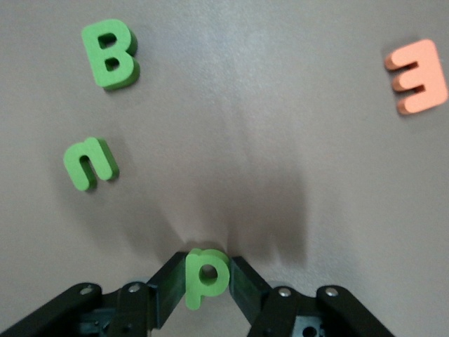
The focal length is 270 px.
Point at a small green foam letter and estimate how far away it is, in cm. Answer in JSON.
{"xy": [109, 41], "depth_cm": 14.2}
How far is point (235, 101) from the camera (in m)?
0.14
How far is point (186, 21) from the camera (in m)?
0.14
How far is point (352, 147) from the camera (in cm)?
14.2
